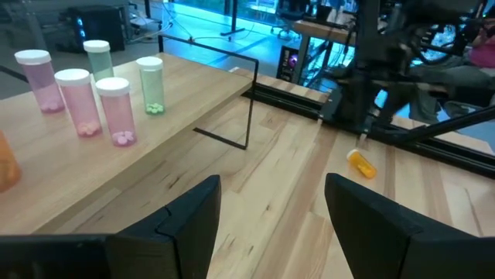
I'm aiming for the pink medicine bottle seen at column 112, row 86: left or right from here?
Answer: left
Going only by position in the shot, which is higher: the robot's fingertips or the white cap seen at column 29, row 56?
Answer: the white cap seen at column 29, row 56
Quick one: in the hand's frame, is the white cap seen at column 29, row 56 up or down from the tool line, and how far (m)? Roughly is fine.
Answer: 0.05 metres up
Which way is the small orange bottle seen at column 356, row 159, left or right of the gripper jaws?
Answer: right
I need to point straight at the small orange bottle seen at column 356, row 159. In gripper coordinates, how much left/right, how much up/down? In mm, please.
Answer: 200 millimetres right / 146 millimetres down
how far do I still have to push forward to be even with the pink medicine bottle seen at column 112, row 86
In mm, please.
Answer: roughly 120 millimetres
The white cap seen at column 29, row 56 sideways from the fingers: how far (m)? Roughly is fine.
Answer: 0.22 metres left
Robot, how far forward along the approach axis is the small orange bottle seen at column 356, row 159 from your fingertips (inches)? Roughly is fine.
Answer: roughly 14 inches
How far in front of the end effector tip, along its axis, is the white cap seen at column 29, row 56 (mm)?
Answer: roughly 158 millimetres
